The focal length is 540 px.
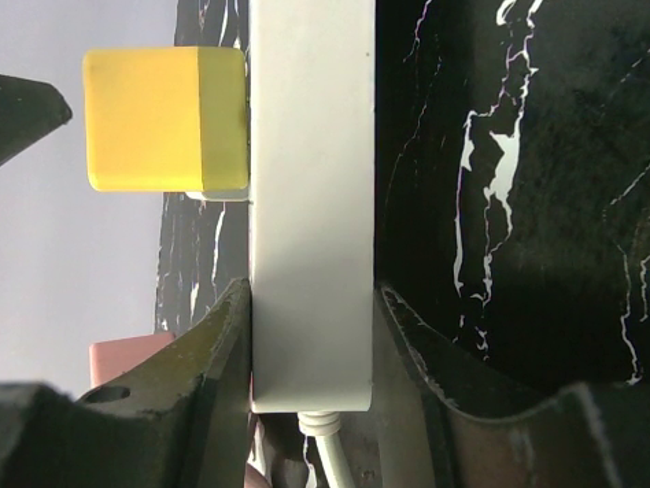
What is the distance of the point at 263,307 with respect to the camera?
13.4cm

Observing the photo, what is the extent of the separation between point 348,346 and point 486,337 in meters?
0.033

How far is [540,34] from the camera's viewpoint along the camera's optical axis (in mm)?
108

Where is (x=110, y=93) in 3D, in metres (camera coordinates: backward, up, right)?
(-0.146, 0.041, -0.059)

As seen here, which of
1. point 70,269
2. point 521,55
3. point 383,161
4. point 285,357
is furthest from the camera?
point 70,269

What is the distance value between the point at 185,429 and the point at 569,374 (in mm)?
75

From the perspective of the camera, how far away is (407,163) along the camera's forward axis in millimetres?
149

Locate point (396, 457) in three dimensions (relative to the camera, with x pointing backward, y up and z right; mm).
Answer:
(-102, -40, 13)

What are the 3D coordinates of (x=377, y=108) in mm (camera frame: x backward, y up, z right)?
(-161, 41, 16)

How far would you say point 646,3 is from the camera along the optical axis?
3.49 inches

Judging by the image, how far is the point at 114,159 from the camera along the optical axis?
0.148 metres

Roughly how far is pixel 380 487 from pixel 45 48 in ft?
1.313

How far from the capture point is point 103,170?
0.148 metres

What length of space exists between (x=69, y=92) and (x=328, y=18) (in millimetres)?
368

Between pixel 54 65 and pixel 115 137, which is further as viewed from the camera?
pixel 54 65

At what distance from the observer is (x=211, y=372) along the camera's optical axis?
0.087 m

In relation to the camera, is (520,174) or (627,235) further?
(520,174)

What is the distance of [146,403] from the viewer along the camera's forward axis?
7.0 centimetres

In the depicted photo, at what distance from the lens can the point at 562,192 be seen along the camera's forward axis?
105 mm

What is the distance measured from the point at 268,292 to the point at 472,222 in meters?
0.052

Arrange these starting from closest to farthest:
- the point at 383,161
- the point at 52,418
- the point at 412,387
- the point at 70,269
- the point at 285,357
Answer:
the point at 52,418 → the point at 412,387 → the point at 285,357 → the point at 383,161 → the point at 70,269

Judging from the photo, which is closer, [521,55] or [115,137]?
[521,55]

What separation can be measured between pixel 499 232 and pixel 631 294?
3.2 centimetres
